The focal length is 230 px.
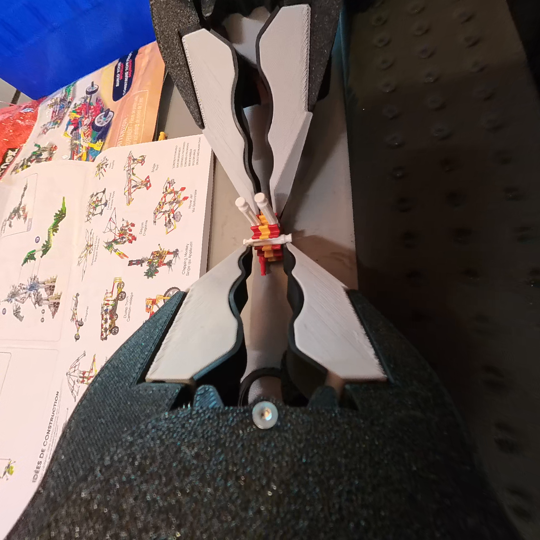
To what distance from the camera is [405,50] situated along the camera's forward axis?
0.152m

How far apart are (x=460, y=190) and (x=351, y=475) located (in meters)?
0.141

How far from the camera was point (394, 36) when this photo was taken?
0.158m

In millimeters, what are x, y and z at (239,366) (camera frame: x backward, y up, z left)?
(-72, -31, 10)

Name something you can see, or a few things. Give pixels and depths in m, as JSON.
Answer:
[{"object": "toy box", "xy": [117, 96], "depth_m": 0.264}, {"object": "grey tabletop", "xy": [321, 181], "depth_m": 0.169}, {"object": "black dimpled mat", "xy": [438, 204], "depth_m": 0.122}]

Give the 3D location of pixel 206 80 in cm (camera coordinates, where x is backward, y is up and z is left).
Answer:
(-12.1, 10.1, 3.4)

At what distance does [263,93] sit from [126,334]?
19.6 centimetres

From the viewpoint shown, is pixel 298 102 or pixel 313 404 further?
pixel 298 102

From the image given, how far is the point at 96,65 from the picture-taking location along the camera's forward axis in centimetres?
30.2

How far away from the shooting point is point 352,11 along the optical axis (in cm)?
17.7

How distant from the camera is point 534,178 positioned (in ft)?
0.365

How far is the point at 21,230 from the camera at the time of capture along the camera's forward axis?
23.8cm

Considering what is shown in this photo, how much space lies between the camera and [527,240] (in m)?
0.106

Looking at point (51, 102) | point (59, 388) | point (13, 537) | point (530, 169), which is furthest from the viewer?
point (51, 102)

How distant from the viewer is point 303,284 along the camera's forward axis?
0.098 metres

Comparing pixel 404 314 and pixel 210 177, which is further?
pixel 210 177

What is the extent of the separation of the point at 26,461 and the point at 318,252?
27.9cm

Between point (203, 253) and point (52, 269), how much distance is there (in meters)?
0.165
